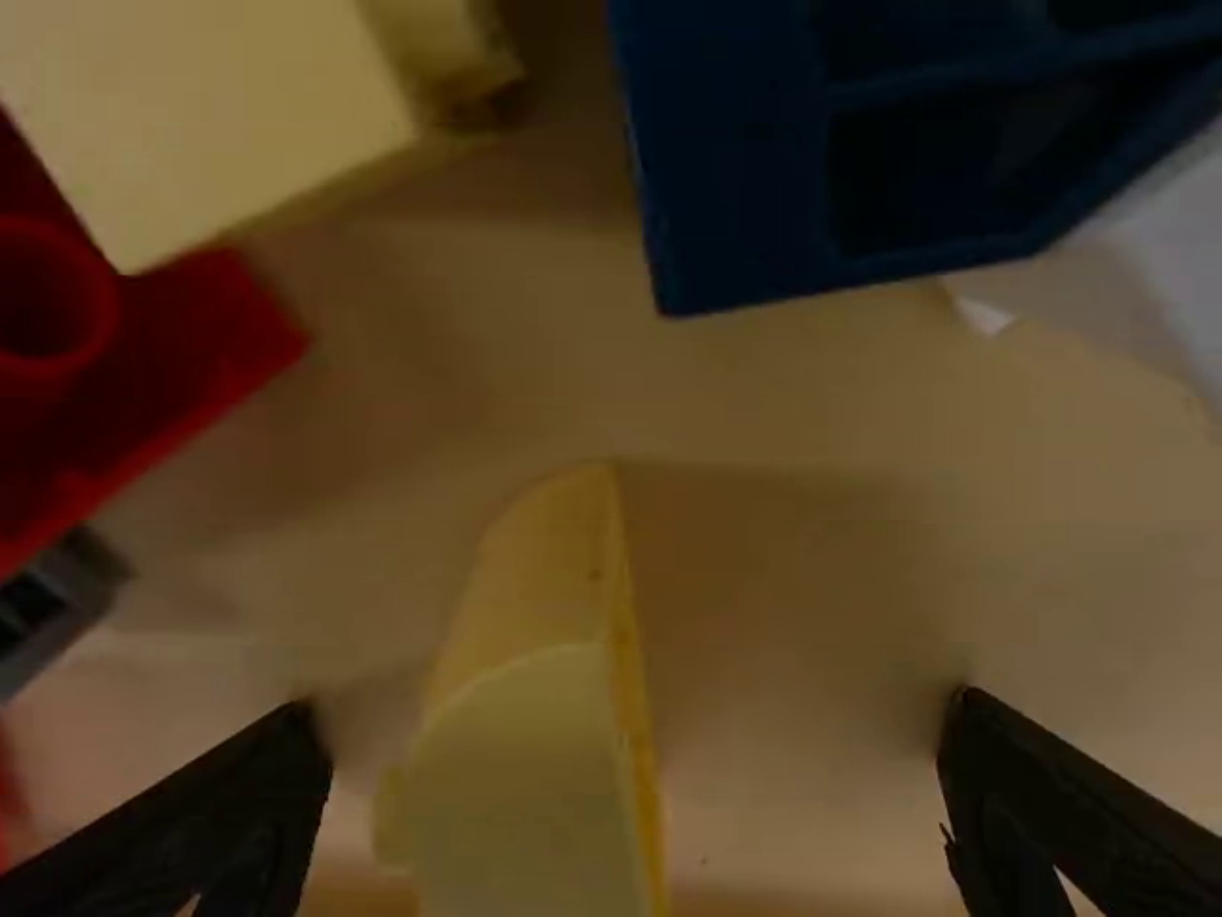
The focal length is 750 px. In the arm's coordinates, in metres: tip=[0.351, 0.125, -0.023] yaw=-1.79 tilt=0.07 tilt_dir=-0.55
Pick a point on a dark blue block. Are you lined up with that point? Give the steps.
Dark blue block: at (764, 172)
Spot straight below the gripper: (631, 735)
Gap right in the picture: about 0.005 m
Gap up in the picture: about 0.068 m
Picture right, in the arm's axes = (cos(yaw), sin(yaw)) = (cos(-1.79), sin(-1.79)) = (-0.217, -0.976)
Picture up, in the arm's axes = (-sin(yaw), cos(yaw)) = (0.976, -0.217)
Move = gap right * picture right + gap up * picture up = 0.005 * (-0.217, -0.976) + 0.068 * (0.976, -0.217) = (0.065, -0.020) m
Target = tip + move = (0.351, 0.125) + (0.065, -0.020) = (0.416, 0.105) m
Length of the move = sqrt(0.065^2 + (-0.020)^2) = 0.068 m
Lined up (within 0.02 m)? 0.068 >= 0.02, so no
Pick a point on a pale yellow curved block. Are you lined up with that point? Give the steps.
Pale yellow curved block: at (537, 767)
Spot straight below the gripper: (631, 735)
Gap right in the picture: about -0.008 m
Gap up in the picture: about 0.027 m (measured parallel to the ground, though from here the point appears below the landing spot)
Picture right, in the arm's axes = (cos(yaw), sin(yaw)) = (cos(-1.79), sin(-1.79)) = (-0.217, -0.976)
Picture up, in the arm's axes = (-sin(yaw), cos(yaw)) = (0.976, -0.217)
Move = gap right * picture right + gap up * picture up = -0.008 * (-0.217, -0.976) + 0.027 * (0.976, -0.217) = (0.028, 0.002) m
Target = tip + move = (0.351, 0.125) + (0.028, 0.002) = (0.379, 0.127) m
Length of the move = sqrt(0.028^2 + 0.002^2) = 0.028 m
Lined up (within 0.02 m)? 0.028 >= 0.02, so no
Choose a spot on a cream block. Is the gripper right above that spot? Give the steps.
Cream block: at (212, 115)
Spot straight below the gripper: (631, 735)
Gap right in the picture: about -0.023 m
Gap up in the picture: about 0.071 m
Picture right, in the arm's axes = (cos(yaw), sin(yaw)) = (cos(-1.79), sin(-1.79)) = (-0.217, -0.976)
Picture up, in the arm's axes = (-sin(yaw), cos(yaw)) = (0.976, -0.217)
Move = gap right * picture right + gap up * picture up = -0.023 * (-0.217, -0.976) + 0.071 * (0.976, -0.217) = (0.074, 0.007) m
Target = tip + move = (0.351, 0.125) + (0.074, 0.007) = (0.425, 0.132) m
Length of the move = sqrt(0.074^2 + 0.007^2) = 0.074 m
Lined up (within 0.02 m)? 0.074 >= 0.02, so no
